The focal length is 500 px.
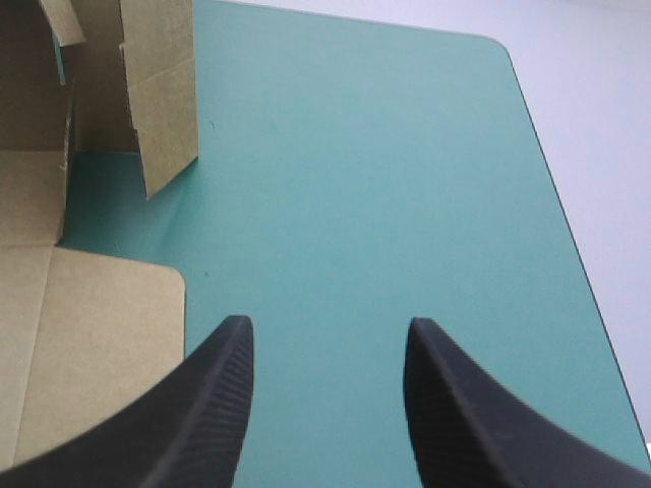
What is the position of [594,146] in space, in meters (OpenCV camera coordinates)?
(0.310, -0.084, 0.581)

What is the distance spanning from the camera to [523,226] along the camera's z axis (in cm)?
48.7

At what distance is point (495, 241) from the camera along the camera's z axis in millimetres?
470

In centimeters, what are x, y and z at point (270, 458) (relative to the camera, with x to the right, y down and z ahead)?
(-3.6, 15.6, 33.2)

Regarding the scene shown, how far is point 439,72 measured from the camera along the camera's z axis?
606mm

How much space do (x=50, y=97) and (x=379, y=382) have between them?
0.335 metres

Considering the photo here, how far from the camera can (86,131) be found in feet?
1.452

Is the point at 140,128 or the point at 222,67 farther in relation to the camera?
the point at 222,67

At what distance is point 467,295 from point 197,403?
14.93 inches

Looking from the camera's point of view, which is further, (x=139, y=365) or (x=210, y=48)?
(x=210, y=48)

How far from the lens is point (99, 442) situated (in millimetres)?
69

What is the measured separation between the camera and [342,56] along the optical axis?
0.595 meters

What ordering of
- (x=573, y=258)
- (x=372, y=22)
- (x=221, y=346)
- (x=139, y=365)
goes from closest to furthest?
(x=221, y=346) → (x=139, y=365) → (x=573, y=258) → (x=372, y=22)

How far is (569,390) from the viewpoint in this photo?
39.5cm

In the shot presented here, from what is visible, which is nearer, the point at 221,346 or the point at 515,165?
the point at 221,346

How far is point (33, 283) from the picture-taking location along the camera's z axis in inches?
13.90

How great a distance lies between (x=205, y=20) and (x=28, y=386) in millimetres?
446

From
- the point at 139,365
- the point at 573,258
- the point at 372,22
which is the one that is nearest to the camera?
the point at 139,365

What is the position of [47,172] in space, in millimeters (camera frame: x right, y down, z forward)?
(-227, -39, 415)

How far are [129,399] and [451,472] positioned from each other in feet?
0.914

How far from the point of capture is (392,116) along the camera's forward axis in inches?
21.59

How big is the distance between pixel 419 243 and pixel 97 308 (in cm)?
26.7

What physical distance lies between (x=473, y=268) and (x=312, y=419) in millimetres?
195
